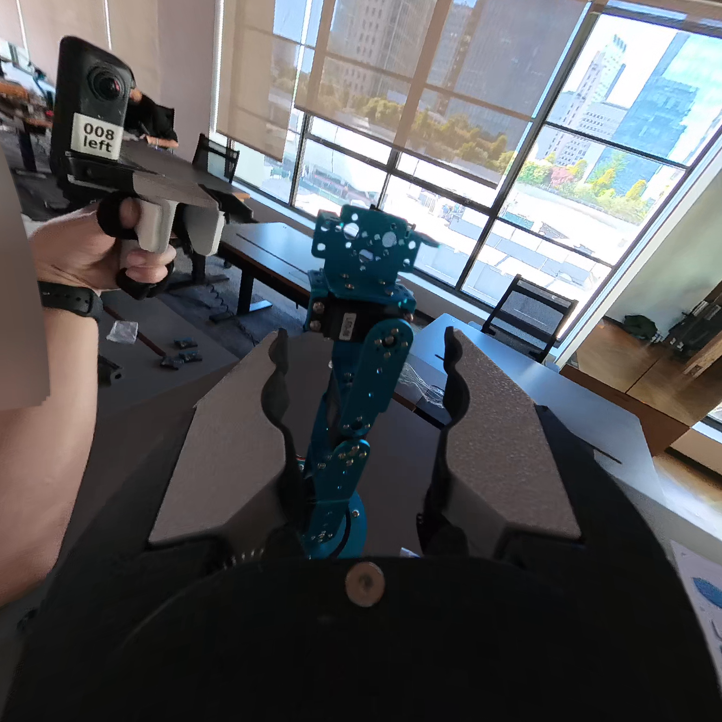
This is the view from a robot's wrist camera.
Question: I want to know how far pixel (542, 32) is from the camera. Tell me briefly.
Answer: 2.49 meters or so.

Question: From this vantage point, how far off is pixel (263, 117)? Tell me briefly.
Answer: Its depth is about 3.89 meters.

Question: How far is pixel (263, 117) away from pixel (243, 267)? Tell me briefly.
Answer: Roughly 3.06 meters in a straight line.

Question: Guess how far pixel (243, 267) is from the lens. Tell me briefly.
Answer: 1.98 meters.

